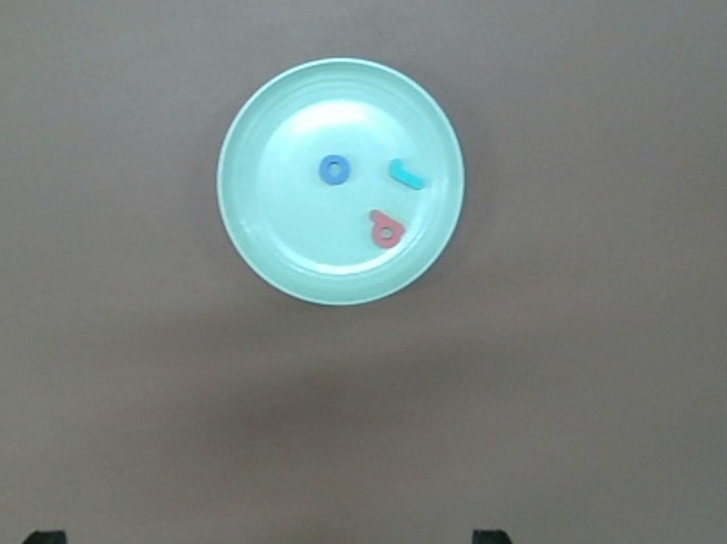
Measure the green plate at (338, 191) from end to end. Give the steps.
Actual size ≈ 19.6 cm
Edges: (341, 58), (341, 303)
Size in the image = 303 - 58 = 245 px
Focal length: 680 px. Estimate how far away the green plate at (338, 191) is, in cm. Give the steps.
Distance from the camera = focal length · actual size / size in the image = 680 · 19.6 / 245 = 54.4 cm
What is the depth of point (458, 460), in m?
0.627
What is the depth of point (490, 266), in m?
0.589
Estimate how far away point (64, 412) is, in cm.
61.7
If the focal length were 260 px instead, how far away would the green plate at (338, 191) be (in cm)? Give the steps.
Distance from the camera = focal length · actual size / size in the image = 260 · 19.6 / 245 = 20.8 cm
